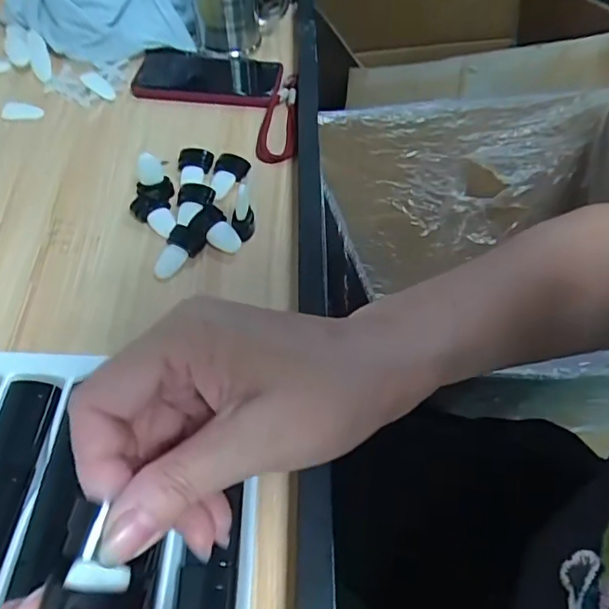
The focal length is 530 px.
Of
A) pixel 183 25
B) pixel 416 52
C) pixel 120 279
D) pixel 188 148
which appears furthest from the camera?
pixel 416 52

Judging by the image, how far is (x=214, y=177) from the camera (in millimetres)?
525

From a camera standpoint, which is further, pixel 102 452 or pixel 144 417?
pixel 144 417

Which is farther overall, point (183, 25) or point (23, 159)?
point (183, 25)

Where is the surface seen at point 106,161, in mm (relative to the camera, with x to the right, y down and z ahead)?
(-203, -147, 547)

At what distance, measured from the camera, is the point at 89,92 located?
23.82 inches

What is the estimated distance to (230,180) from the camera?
1.695ft

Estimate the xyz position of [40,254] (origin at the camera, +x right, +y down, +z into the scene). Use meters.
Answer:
(-0.233, -0.044, 0.471)

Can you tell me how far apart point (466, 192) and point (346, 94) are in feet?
0.826

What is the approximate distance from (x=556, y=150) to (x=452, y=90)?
7.43 inches

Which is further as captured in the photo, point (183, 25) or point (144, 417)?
point (183, 25)

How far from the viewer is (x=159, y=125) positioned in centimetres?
57.2

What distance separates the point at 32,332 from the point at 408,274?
556mm

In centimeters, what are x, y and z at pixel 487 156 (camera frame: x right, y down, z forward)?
(25.2, -20.3, 73.7)

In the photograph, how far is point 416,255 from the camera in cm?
80.0

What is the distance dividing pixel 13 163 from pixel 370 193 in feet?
1.458

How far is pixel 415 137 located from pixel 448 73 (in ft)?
0.522

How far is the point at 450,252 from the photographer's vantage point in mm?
802

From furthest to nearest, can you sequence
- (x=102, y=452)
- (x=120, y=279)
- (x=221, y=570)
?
(x=120, y=279)
(x=221, y=570)
(x=102, y=452)

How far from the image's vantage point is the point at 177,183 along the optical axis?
0.516 meters

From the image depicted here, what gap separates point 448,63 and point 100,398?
745 mm

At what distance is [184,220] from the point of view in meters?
0.482

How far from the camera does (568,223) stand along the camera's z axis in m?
0.327
